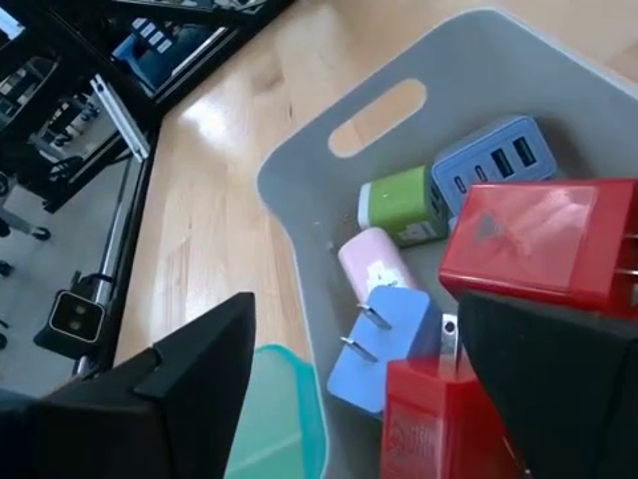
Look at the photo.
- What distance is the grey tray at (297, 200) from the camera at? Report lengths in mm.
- Approximately 235 mm
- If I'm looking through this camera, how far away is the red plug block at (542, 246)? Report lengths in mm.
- Approximately 138 mm
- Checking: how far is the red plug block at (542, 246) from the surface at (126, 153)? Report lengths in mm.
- Approximately 721 mm
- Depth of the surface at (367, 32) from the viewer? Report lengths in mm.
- Approximately 429 mm
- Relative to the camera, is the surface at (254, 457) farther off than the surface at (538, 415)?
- Yes
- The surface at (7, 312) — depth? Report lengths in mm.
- Approximately 3467 mm
